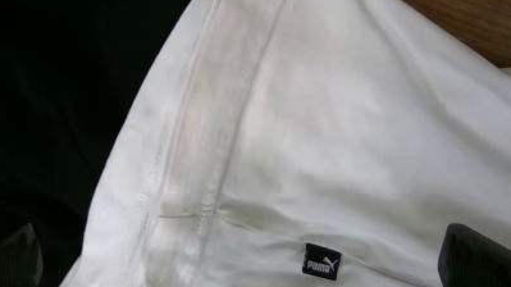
Prompt: Which image half, right or left, should the arm drop a lid in so it shares a side with the part of the black garment at (9, 0)?
Response: left

Prompt: Moving the black garment at (9, 0) away from the photo's centre by pulling: which side is the puller on, left or right?
Response: left

